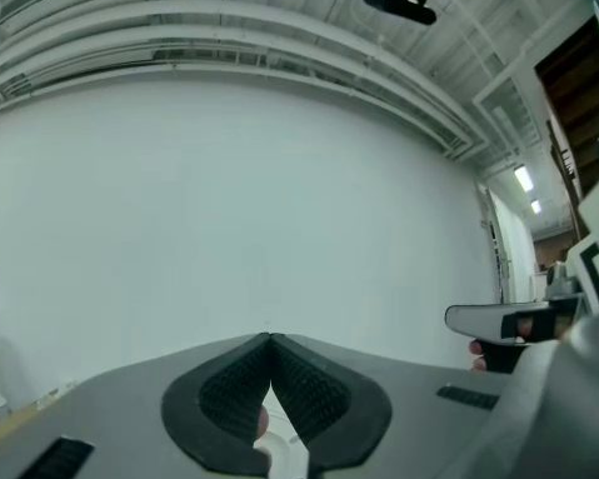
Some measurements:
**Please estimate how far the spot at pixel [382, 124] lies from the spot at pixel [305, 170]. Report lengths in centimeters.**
I get 101.3 cm.

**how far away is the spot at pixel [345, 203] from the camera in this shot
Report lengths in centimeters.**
It's roughly 103.8 cm from the lens.

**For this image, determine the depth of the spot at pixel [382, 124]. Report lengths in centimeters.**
Roughly 144.8 cm.

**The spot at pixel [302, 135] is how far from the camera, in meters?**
About 1.054 m.

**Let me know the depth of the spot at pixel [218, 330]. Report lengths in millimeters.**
637 mm, roughly.

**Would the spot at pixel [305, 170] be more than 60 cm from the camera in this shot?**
Yes.

